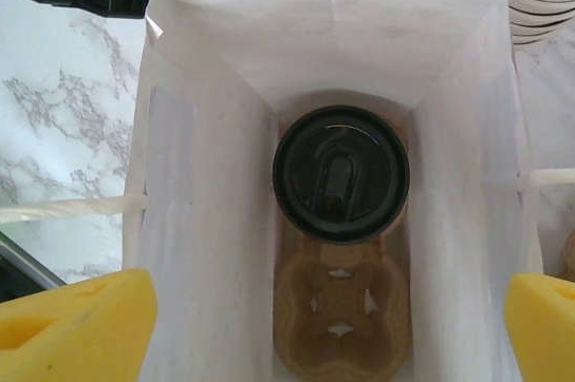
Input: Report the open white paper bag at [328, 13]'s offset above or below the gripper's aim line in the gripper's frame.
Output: The gripper's vertical error to the open white paper bag at [328, 13], expressed in its own frame, is 4.4 cm up.
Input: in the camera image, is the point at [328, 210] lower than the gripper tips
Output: No.
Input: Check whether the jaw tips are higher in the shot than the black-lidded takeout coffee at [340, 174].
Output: No.
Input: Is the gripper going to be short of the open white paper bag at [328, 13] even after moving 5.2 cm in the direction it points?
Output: yes
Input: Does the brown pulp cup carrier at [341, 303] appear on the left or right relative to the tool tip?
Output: Right.
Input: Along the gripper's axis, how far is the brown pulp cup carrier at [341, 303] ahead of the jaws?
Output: 19.4 cm or so.
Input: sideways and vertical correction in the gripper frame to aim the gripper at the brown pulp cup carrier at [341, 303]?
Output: In the tool frame, pointing the fingers straight at the brown pulp cup carrier at [341, 303] calls for a shift of 1.0 cm right and 22.2 cm down.
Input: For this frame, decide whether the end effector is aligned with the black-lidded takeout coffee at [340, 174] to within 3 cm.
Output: no
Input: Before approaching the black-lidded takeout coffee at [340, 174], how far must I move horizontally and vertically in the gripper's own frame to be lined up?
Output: Move the gripper 0.6 cm right and 6.3 cm down.
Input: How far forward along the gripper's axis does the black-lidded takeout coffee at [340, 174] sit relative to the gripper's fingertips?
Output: Close to 15.1 cm.
